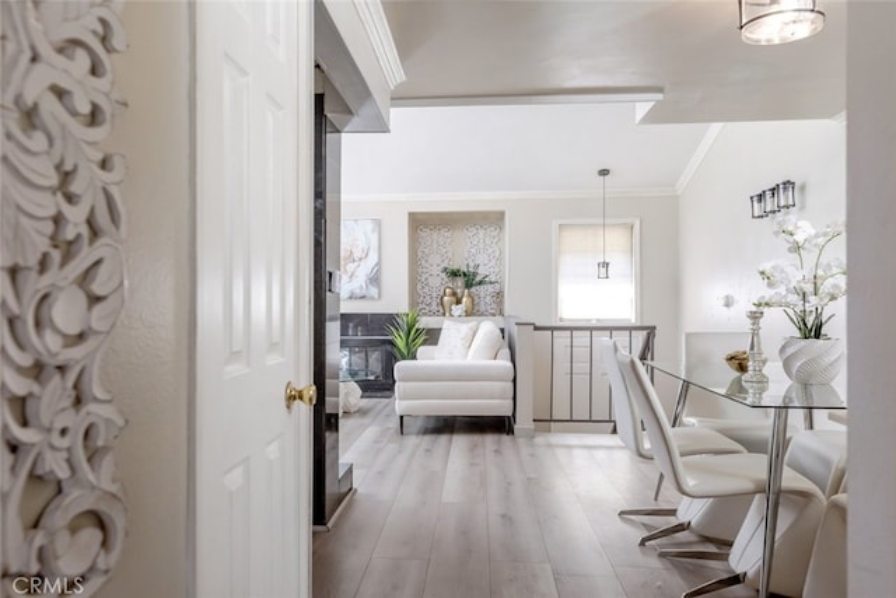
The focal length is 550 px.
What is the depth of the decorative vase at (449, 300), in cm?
750.8
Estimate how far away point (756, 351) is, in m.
2.473
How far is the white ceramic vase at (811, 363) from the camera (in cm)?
236.5
